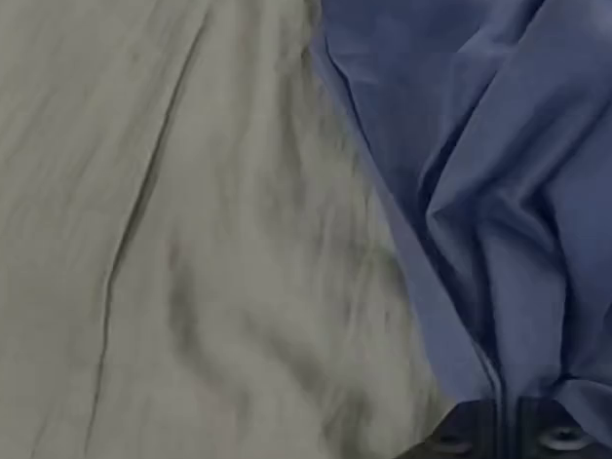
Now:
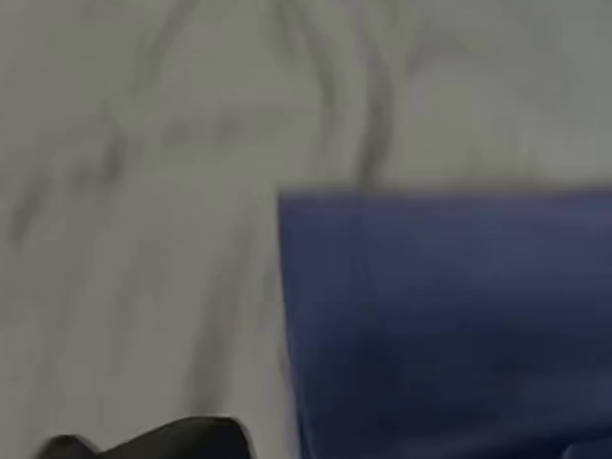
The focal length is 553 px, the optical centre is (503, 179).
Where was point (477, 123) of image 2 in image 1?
[417, 342]
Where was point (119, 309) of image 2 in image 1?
out of view
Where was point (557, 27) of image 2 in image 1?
hidden
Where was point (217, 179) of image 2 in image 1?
[183, 413]
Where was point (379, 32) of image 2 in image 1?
[319, 239]
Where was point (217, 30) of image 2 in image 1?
[170, 249]
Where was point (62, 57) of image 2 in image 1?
[46, 278]
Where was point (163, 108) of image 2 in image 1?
[132, 339]
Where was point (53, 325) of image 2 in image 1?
out of view
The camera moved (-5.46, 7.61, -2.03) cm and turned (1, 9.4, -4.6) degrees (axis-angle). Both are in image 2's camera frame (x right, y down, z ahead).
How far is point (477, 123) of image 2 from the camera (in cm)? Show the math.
Same point in image 1: (417, 342)
Lens distortion: small
Corrected for the turn = (417, 342) rotated by (-1, -9.4, 4.6) degrees = (306, 348)
Disparity in y = 348 - 123 = 225 px
Pixels from centre = 348 - 179 = 169 px
Depth = (focal length * move down - pixels from centre * move ahead) / disparity = (553 * 7.61 - 169 * (-2.03)) / 225 = (4208.33 - (-343.07)) / 225 = 4551.4 / 225 = 20.2 cm
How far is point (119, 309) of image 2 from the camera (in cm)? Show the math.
Same point in image 1: out of view, so can't triangulate
Depth: about 13.7 cm
